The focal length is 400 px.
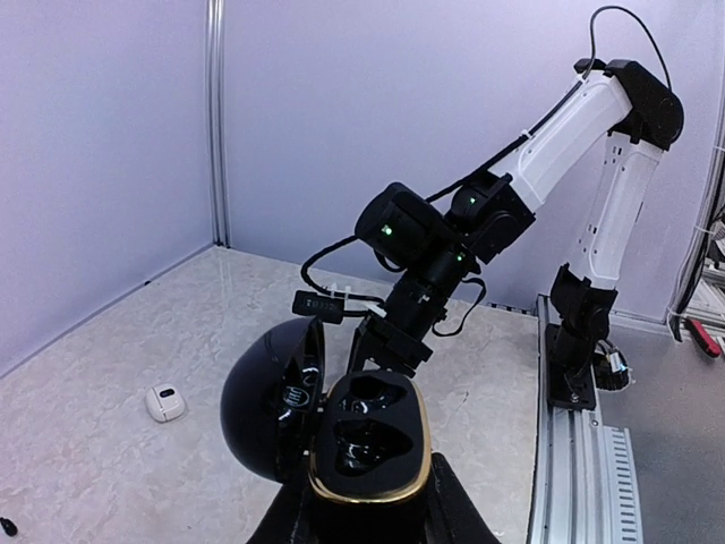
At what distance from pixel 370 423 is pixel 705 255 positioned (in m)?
0.785

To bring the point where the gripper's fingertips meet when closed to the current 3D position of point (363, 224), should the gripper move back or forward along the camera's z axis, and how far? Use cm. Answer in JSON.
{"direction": "forward", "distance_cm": 30.4}

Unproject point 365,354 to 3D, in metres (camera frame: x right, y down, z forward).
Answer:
(0.002, 0.082, 0.398)

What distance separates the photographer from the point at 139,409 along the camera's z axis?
42.1cm

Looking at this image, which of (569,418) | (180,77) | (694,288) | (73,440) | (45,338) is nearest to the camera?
(73,440)

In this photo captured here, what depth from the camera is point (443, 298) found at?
0.412 meters

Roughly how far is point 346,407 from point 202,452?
0.383 m

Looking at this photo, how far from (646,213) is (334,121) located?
24.25 inches

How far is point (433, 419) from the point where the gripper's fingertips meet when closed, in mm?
384

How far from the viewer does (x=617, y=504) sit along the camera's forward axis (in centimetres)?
31.7

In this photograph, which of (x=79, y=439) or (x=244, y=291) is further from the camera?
(x=244, y=291)

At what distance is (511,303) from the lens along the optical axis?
76.8 centimetres

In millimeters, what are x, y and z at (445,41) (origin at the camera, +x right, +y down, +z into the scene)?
(144, -404, 610)

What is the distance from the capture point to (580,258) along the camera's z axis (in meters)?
0.459

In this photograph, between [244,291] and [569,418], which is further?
[244,291]

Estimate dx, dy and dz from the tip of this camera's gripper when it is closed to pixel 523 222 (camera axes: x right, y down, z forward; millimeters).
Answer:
(160, -101, 286)

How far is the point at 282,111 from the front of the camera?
2.526ft

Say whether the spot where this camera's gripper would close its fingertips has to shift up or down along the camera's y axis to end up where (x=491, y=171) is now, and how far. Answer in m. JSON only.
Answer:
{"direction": "up", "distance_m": 0.155}

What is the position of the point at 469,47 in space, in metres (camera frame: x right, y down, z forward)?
(0.183, -0.390, 0.600)

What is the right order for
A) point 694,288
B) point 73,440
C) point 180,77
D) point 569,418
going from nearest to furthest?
point 73,440
point 569,418
point 694,288
point 180,77

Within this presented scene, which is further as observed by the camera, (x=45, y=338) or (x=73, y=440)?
(x=45, y=338)

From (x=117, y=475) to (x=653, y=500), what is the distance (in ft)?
1.920

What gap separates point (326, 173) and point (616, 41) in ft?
2.003

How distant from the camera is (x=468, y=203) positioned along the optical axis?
1.271ft

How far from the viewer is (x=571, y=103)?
351 millimetres

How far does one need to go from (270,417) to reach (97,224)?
705 mm

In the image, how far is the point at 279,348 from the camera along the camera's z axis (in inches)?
3.48
